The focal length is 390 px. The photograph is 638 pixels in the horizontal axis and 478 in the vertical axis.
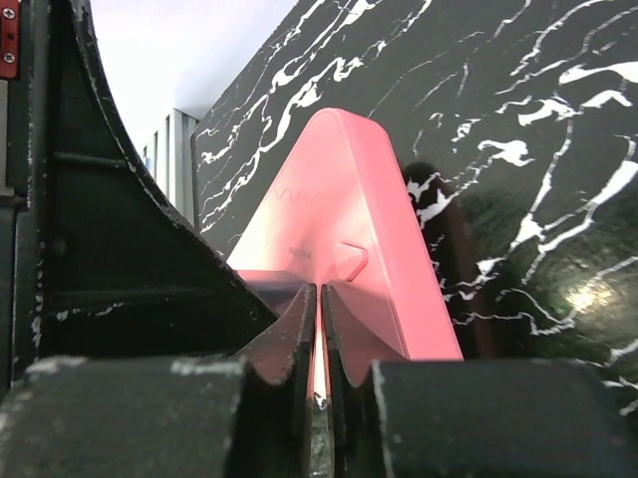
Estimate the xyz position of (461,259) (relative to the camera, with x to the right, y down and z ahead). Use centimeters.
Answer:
(5.7, 0.7, 16.1)

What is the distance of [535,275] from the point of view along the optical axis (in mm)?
139

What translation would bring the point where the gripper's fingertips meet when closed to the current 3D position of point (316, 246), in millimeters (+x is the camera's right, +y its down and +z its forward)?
(-1, -18, 14)

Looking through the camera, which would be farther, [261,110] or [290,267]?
[261,110]

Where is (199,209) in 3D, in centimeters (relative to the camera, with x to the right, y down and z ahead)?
(-10.7, -2.9, 33.8)

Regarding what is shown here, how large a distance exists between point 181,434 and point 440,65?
0.669 ft

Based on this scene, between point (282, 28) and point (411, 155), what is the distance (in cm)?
19.6

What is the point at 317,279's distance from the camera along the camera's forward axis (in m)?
0.160

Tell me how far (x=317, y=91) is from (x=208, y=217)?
0.136m

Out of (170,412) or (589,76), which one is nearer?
(170,412)

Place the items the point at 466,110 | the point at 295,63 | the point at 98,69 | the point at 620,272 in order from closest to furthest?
1. the point at 98,69
2. the point at 620,272
3. the point at 466,110
4. the point at 295,63

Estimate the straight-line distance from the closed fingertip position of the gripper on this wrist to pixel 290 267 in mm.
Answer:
32

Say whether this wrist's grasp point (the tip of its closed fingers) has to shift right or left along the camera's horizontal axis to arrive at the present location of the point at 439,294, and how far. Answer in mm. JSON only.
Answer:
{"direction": "right", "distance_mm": 42}

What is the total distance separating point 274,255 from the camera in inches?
7.44

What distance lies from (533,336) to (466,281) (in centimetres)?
3.2

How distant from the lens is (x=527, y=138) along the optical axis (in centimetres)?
15.4

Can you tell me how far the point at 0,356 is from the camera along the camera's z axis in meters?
0.086

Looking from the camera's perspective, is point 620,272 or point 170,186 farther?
point 170,186

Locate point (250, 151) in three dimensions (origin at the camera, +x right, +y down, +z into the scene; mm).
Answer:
(-56, -71, 302)

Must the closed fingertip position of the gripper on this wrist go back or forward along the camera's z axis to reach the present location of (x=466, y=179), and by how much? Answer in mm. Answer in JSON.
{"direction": "forward", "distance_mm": 19}

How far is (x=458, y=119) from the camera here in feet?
0.586

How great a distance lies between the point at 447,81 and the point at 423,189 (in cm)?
5.6

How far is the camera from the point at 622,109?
133 mm

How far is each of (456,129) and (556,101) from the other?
41 mm

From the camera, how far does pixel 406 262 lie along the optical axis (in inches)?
5.35

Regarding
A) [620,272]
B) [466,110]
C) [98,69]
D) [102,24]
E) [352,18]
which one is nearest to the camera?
[98,69]

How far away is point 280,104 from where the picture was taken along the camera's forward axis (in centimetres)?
28.9
